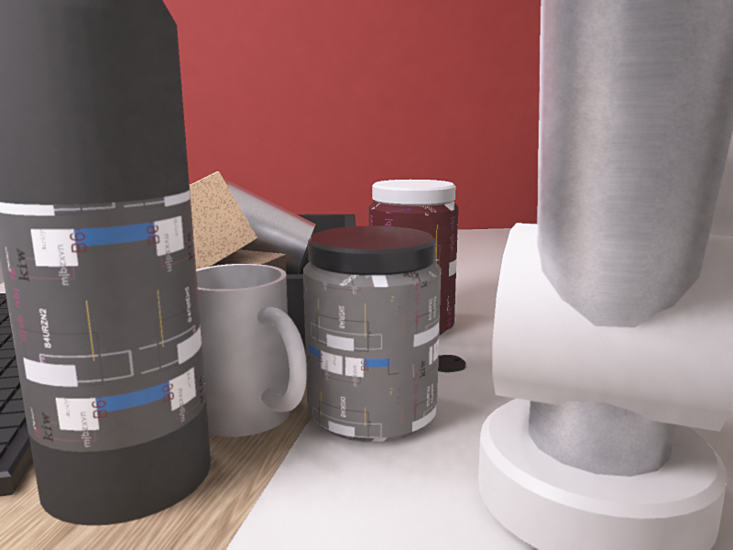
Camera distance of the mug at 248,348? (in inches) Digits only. 14.1
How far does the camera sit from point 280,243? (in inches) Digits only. 22.5
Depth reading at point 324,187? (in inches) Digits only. 39.0
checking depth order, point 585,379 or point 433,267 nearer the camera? point 585,379
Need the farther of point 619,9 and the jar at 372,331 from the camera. jar at 372,331
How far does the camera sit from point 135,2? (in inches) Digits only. 9.9
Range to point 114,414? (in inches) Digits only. 11.0
